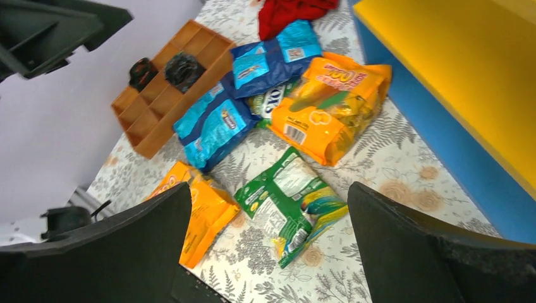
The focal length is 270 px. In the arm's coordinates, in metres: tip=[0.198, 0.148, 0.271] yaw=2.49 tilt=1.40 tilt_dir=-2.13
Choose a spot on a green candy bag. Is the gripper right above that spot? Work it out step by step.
Green candy bag: at (292, 205)
Spot straight below the gripper: (366, 254)
Offset right in the picture ≈ -0.086 m
Offset up in the picture ≈ 0.069 m
Picture right, in the arm's axes = (cos(yaw), sin(yaw)) = (cos(2.49), sin(2.49)) = (-0.795, 0.606)
Picture up, in the arm's axes = (-sin(yaw), cos(yaw)) = (-0.606, -0.795)
Move = offset right × picture right + offset up × picture up = -0.086 × (-0.795, 0.606) + 0.069 × (-0.606, -0.795) = (0.027, -0.107) m
New position = tip + move = (0.198, 0.148) + (0.027, -0.107) = (0.225, 0.041) m
Distance to move = √(0.027² + (-0.107)²) = 0.110 m
Lined up (within 0.02 m)? 0.110 ≥ 0.02, so no
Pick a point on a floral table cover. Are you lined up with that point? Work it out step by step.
Floral table cover: at (391, 162)
Spot straight below the gripper: (366, 254)
Offset right in the picture ≈ 0.055 m
Offset up in the picture ≈ 0.124 m
Picture right, in the arm's axes = (cos(yaw), sin(yaw)) = (cos(2.49), sin(2.49)) = (-0.795, 0.606)
Picture up, in the arm's axes = (-sin(yaw), cos(yaw)) = (-0.606, -0.795)
Move = offset right × picture right + offset up × picture up = 0.055 × (-0.795, 0.606) + 0.124 × (-0.606, -0.795) = (-0.119, -0.065) m
New position = tip + move = (0.198, 0.148) + (-0.119, -0.065) = (0.079, 0.083) m
Distance to move = √((-0.119)² + (-0.065)²) = 0.136 m
Lined up (within 0.02 m)? 0.136 ≥ 0.02, so no
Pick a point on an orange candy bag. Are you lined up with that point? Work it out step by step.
Orange candy bag: at (330, 108)
Spot straight below the gripper: (366, 254)
Offset right in the picture ≈ -0.008 m
Offset up in the picture ≈ 0.197 m
Picture right, in the arm's axes = (cos(yaw), sin(yaw)) = (cos(2.49), sin(2.49)) = (-0.795, 0.606)
Picture up, in the arm's axes = (-sin(yaw), cos(yaw)) = (-0.606, -0.795)
Move = offset right × picture right + offset up × picture up = -0.008 × (-0.795, 0.606) + 0.197 × (-0.606, -0.795) = (-0.113, -0.161) m
New position = tip + move = (0.198, 0.148) + (-0.113, -0.161) = (0.085, -0.013) m
Distance to move = √((-0.113)² + (-0.161)²) = 0.197 m
Lined up (within 0.02 m)? 0.197 ≥ 0.02, so no
